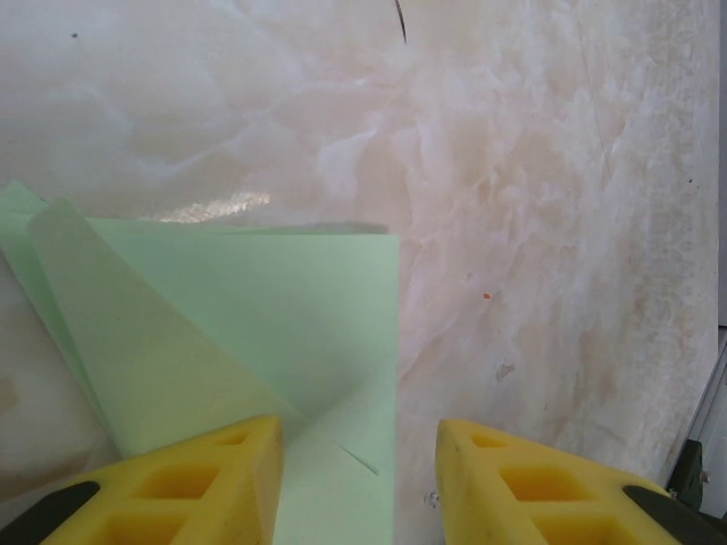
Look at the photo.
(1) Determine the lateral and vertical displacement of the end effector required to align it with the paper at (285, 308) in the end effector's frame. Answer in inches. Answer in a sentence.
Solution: In the tool frame, pointing the fingers straight at the paper at (285, 308) calls for a shift of 0.6 in to the left and 0.9 in up.
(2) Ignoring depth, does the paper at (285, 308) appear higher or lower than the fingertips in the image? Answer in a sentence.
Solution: The paper at (285, 308) is higher in the image.
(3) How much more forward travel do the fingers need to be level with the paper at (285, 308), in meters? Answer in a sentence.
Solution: The approach-axis offset between the TCP and the paper at (285, 308) is 0.014 m.
